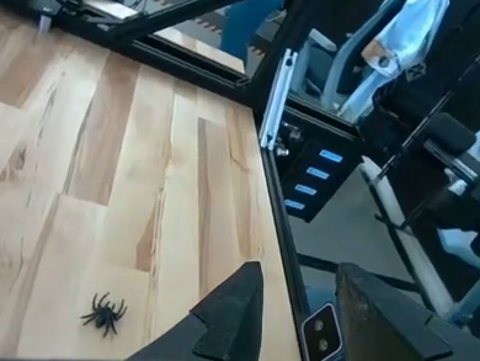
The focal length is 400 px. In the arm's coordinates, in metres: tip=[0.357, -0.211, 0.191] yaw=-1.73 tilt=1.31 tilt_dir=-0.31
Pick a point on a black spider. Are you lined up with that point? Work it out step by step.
Black spider: pixel (105, 314)
Going straight down, the gripper lands: below the image
Error right in the image ≈ -0.039 m
Error up in the image ≈ 0.112 m
Image right, in the arm's axes = (cos(yaw), sin(yaw)) = (cos(-1.73), sin(-1.73)) = (-0.159, -0.987)
Image up, in the arm's axes = (-sin(yaw), cos(yaw)) = (0.987, -0.159)
Move = error right × image right + error up × image up = -0.039 × (-0.159, -0.987) + 0.112 × (0.987, -0.159) = (0.117, 0.021) m
Goal = tip + move = (0.357, -0.211) + (0.117, 0.021) = (0.474, -0.190) m
Distance to move = √(0.117² + 0.021²) = 0.119 m
Lined up (within 0.02 m)? 0.119 ≥ 0.02, so no
